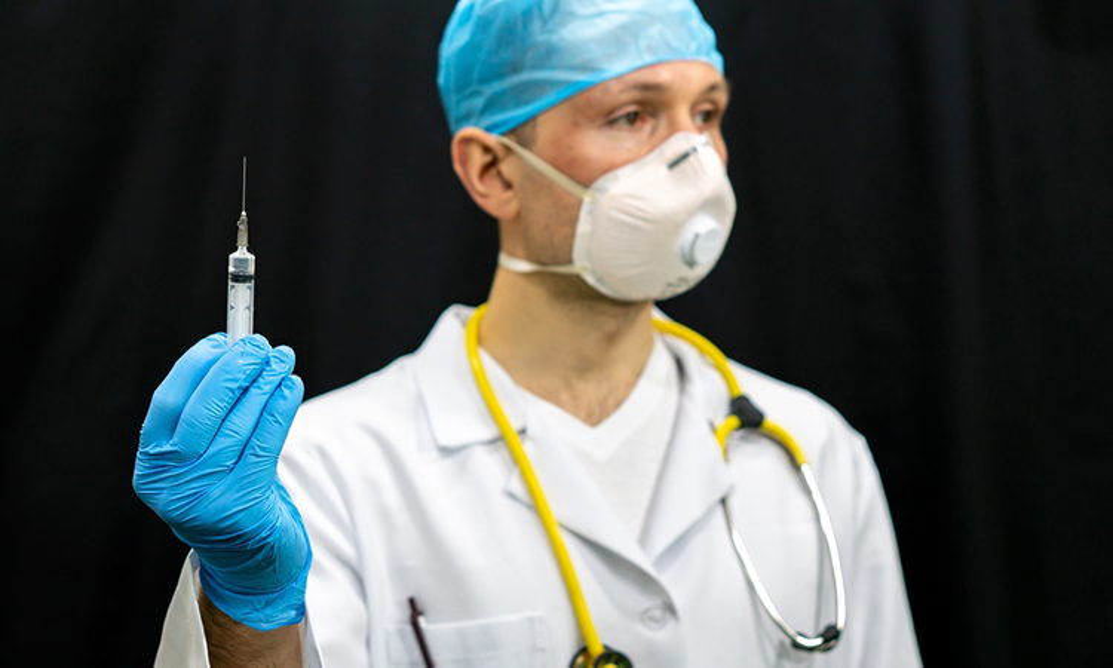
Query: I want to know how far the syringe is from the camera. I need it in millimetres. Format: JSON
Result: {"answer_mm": 906}
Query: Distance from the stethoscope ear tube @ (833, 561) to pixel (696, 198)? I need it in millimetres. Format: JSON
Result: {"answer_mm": 295}
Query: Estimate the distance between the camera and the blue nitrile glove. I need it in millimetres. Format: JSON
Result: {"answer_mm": 886}
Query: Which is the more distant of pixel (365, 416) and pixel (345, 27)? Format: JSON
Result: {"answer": "pixel (345, 27)"}
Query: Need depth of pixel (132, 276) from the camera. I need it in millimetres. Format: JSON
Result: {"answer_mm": 1269}
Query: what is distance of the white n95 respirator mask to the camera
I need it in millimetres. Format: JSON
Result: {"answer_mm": 1089}
